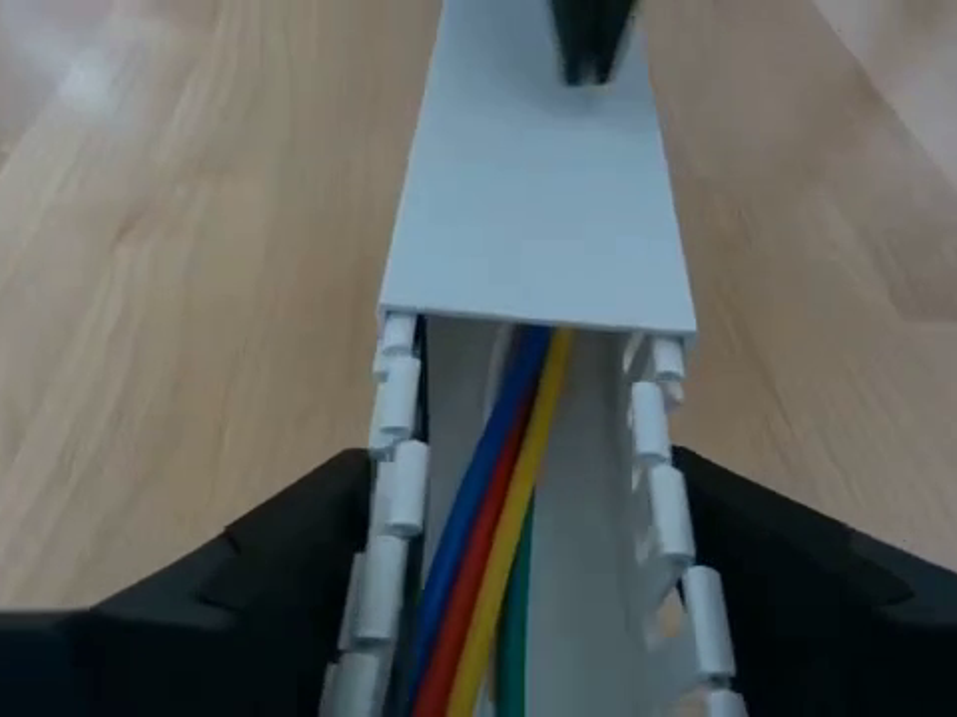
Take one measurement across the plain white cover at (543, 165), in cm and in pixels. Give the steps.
Actual span ≈ 4.9 cm
Edge pixels: (410, 151), (668, 180)
Span in the image = √((668 − 410)² + (180 − 151)²) = 260 px
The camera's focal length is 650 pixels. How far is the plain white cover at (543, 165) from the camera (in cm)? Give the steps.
Depth = focal length × actual span ÷ span in the image = 650 × 4.9 ÷ 260 = 12.3 cm
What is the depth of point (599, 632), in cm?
11.6
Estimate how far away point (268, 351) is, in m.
0.15
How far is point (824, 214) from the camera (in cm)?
19.8
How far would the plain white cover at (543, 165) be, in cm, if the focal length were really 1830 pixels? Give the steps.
Depth = focal length × actual span ÷ span in the image = 1830 × 4.9 ÷ 260 = 34.5 cm
